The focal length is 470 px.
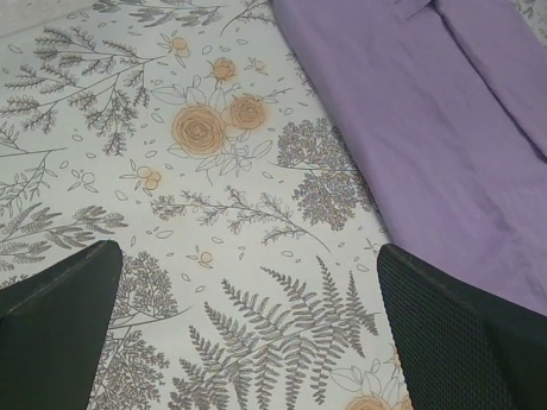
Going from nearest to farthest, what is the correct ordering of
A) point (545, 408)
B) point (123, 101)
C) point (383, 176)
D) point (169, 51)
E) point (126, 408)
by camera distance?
point (545, 408), point (126, 408), point (123, 101), point (169, 51), point (383, 176)

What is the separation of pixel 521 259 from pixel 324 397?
206mm

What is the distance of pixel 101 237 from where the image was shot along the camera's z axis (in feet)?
0.97

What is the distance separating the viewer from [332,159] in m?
0.37

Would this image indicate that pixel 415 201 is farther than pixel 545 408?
Yes

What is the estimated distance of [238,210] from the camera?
0.33 metres

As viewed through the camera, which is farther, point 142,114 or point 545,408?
point 142,114

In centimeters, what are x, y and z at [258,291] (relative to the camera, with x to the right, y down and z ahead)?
(-1.0, 5.9, 32.1)

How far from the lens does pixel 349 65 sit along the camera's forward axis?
0.38 metres

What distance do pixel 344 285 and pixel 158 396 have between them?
147mm

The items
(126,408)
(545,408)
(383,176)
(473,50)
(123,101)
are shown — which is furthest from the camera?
(473,50)

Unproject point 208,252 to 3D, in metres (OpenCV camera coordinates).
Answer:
(-0.044, 0.032, 0.316)

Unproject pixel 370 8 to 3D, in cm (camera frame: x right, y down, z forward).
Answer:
(8.4, -17.1, 40.6)

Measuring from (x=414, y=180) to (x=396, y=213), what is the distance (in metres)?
0.04

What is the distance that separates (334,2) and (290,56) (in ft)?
0.21

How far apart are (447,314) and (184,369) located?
9.05 inches

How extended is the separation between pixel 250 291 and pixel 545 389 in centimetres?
26.0

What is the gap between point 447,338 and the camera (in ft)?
0.32

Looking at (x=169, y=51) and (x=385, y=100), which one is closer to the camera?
(x=169, y=51)

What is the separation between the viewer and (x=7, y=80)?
11.84 inches

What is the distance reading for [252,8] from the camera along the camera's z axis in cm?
37.8

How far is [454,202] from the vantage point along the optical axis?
38.8 cm

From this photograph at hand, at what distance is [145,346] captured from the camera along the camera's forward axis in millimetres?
288
